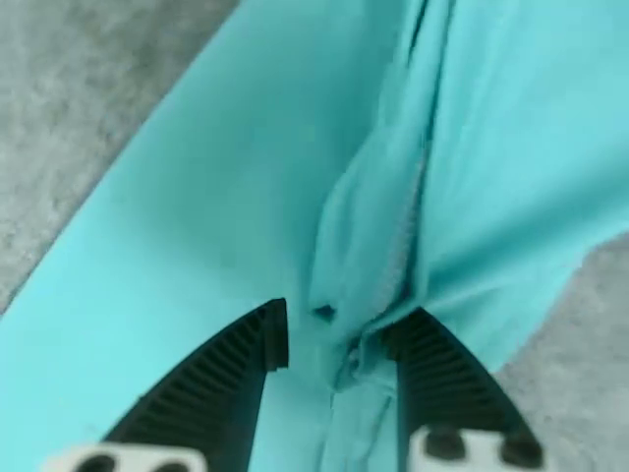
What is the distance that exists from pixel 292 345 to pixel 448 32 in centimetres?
9.7

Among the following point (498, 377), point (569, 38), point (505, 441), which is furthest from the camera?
point (498, 377)

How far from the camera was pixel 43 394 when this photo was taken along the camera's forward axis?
0.508 feet

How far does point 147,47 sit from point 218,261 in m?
0.064

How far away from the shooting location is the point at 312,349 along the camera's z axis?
137 mm

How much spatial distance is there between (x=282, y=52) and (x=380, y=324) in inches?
3.08

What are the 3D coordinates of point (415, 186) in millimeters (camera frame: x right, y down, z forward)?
(28, -13, 120)

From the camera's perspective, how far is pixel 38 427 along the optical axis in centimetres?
15.9

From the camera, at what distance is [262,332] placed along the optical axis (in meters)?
0.116

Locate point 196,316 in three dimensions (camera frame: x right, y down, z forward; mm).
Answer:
(-37, 26, 142)

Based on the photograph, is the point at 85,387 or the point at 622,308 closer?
the point at 622,308

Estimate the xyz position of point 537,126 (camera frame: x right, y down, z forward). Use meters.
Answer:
(0.060, -0.029, 0.119)

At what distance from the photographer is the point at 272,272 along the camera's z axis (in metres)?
0.133

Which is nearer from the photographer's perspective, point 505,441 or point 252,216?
point 505,441

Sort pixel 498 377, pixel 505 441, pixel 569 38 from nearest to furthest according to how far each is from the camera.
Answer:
pixel 505 441, pixel 569 38, pixel 498 377

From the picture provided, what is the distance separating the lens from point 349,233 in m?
0.126

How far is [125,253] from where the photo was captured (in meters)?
0.139

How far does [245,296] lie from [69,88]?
0.079 meters

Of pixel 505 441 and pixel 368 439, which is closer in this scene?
pixel 505 441

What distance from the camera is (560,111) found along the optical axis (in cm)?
11.7

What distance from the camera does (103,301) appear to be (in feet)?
0.471

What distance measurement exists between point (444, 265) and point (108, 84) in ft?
0.353
